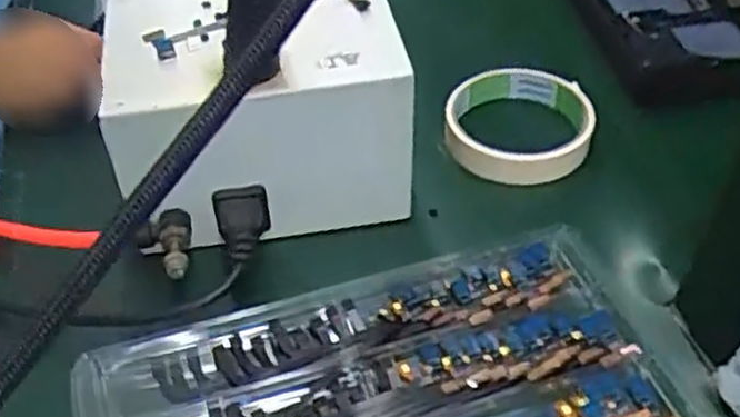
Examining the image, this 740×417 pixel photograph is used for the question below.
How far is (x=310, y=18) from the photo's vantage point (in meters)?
0.454

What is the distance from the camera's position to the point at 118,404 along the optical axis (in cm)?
38.5

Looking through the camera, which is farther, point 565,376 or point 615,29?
point 615,29

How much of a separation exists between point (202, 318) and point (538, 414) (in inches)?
6.62

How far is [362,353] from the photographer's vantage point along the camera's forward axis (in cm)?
40.0

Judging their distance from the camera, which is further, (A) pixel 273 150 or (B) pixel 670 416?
(A) pixel 273 150

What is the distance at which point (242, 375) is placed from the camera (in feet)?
1.300

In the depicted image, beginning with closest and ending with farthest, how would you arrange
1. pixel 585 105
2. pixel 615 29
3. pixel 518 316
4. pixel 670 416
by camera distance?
1. pixel 670 416
2. pixel 518 316
3. pixel 585 105
4. pixel 615 29

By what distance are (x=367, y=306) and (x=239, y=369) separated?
73 millimetres

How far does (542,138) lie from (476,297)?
0.498 feet

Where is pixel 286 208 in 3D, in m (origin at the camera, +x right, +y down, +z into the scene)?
(-0.047, 0.000, 0.459)

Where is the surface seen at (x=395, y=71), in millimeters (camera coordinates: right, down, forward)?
(12, -66, 403)

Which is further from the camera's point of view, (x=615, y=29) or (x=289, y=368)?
(x=615, y=29)

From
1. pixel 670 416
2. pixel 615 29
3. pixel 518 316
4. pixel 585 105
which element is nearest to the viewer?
pixel 670 416

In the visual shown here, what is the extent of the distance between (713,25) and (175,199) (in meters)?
0.371

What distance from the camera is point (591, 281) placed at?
43.7 centimetres

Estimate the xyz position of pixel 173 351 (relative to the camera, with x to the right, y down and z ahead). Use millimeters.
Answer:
(-98, 72, 404)

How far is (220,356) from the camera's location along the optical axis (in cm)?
41.1

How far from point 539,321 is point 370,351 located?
87 millimetres

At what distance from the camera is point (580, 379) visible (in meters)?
0.396

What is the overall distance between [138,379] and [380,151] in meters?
0.173

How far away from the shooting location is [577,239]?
455 millimetres

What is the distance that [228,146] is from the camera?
424 millimetres
